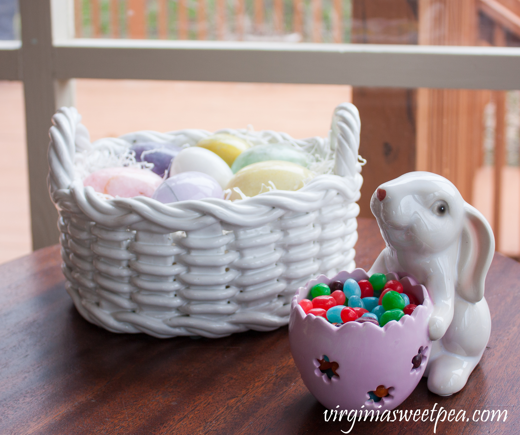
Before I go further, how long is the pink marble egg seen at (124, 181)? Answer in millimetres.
65 millimetres

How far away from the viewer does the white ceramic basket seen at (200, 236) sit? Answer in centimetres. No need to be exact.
57 centimetres

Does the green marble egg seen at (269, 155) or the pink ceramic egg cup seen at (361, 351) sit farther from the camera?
the green marble egg

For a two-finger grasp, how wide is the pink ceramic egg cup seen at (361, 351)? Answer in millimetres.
88 millimetres

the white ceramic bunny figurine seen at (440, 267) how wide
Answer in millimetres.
84 millimetres

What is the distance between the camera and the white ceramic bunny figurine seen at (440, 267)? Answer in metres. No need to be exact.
0.52 metres

